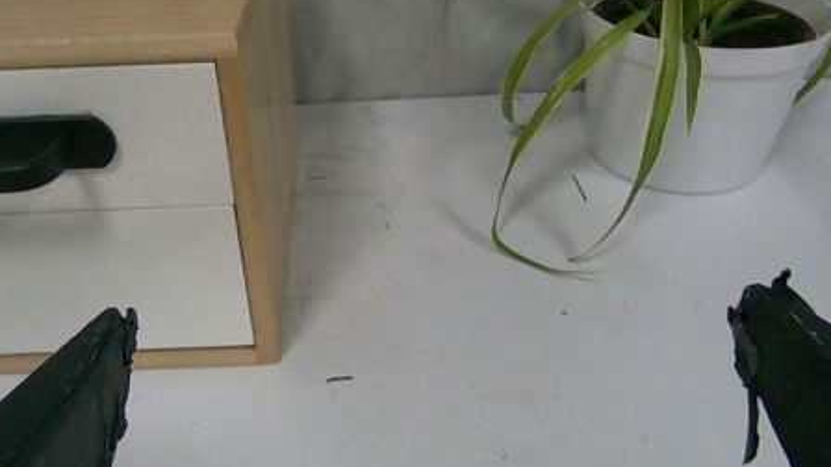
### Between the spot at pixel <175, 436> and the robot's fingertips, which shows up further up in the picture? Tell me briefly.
The robot's fingertips are further up in the picture.

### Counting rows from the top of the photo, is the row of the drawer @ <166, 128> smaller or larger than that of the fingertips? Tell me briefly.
The row number is smaller for the drawer @ <166, 128>.

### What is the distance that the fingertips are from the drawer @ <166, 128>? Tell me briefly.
Roughly 26.7 centimetres.

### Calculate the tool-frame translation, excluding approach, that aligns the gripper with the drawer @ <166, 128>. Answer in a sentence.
It's 9.2 centimetres left and 9.8 centimetres down in the gripper's frame.

